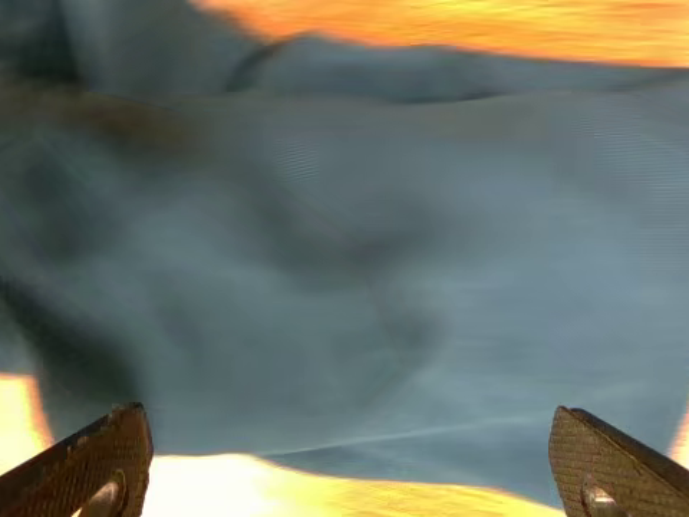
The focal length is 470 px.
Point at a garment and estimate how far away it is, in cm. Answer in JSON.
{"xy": [414, 263], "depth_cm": 19.0}
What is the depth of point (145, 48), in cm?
18.9
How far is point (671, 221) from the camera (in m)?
0.17
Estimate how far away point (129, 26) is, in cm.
18.8
